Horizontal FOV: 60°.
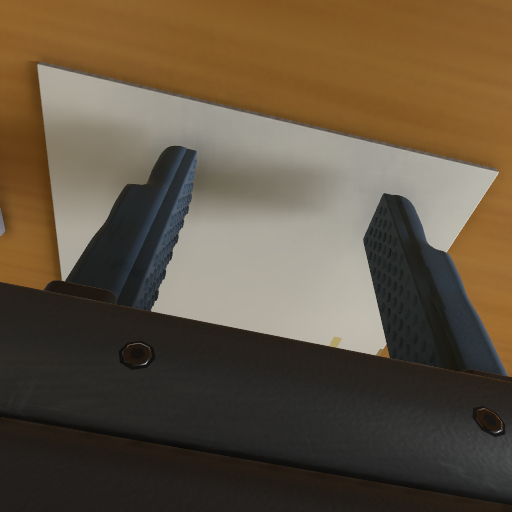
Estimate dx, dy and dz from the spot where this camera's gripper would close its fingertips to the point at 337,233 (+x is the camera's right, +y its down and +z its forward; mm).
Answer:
(23, 11, 28)

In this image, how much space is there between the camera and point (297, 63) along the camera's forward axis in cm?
14.0

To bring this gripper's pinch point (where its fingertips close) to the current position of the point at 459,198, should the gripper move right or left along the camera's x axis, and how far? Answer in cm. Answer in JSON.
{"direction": "right", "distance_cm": 6.5}

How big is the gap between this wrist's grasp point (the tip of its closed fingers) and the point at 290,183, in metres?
0.016

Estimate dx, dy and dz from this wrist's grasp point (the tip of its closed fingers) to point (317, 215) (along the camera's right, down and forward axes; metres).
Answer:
(0.014, 0.004, 0.023)

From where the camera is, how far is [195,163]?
0.457 ft

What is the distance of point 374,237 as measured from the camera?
0.481 ft

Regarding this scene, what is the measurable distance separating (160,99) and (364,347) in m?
0.151

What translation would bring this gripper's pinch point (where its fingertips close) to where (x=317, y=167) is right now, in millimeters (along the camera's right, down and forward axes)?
(12, -12, 9)

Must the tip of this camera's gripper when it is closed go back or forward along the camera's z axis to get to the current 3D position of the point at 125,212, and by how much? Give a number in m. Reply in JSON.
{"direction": "back", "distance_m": 0.044}

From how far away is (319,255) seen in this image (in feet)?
0.613

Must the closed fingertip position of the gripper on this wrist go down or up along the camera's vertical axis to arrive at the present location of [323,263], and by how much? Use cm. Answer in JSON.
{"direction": "down", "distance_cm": 2.3}

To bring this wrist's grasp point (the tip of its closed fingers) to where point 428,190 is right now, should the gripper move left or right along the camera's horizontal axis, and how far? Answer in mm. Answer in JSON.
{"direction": "right", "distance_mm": 53}

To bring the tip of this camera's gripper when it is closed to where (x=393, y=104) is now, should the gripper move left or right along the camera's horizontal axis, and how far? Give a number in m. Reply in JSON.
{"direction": "right", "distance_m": 0.035}

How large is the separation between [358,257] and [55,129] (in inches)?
4.96

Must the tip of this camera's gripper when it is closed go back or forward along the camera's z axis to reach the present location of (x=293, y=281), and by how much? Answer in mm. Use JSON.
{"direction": "forward", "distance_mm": 47}

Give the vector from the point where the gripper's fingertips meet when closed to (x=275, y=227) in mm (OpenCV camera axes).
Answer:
(-2, 9, 28)

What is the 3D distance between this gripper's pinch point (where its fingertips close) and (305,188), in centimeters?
1.8

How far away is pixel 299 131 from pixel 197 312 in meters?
0.105

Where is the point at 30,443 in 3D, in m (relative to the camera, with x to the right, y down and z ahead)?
(-0.024, 0.020, 0.047)
